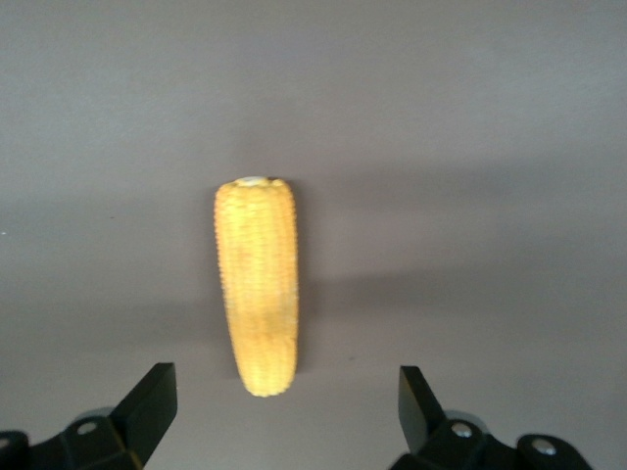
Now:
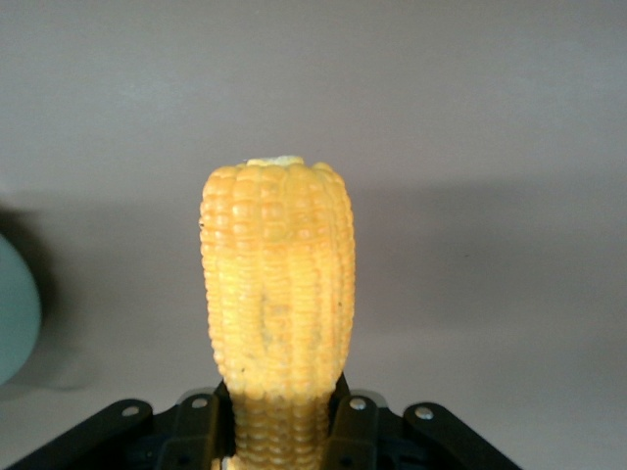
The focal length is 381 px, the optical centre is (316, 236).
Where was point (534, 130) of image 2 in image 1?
[432, 184]
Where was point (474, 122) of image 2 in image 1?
[340, 175]
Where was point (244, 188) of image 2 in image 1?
moved
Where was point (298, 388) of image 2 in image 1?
moved
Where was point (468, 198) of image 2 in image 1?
[342, 283]
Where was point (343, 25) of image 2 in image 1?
[119, 33]
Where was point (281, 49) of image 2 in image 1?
[28, 70]
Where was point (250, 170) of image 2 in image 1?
moved
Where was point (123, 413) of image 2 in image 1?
on the gripper
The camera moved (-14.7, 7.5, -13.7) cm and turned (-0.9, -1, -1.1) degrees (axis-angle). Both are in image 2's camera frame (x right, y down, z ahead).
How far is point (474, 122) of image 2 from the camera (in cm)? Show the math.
In image 1: (340, 175)
Lens distortion: small
Corrected for the turn = (340, 175) rotated by (0.9, 1, 1.1) degrees = (348, 169)
Shift in x = 348 − 474 = -126 px
Pixels from centre = 348 − 316 = 32 px
Depth = (focal length × move right − pixels from centre × move ahead) ÷ shift = (381 × (-14.7) − 32 × (-13.7)) ÷ (-126) = (-5600.7 − (-438.4)) ÷ (-126) = -5162.3 ÷ (-126) = 41.0 cm
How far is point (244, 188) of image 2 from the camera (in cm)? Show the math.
In image 1: it moved, so can't triangulate
Estimated depth ≈ 11.0 cm
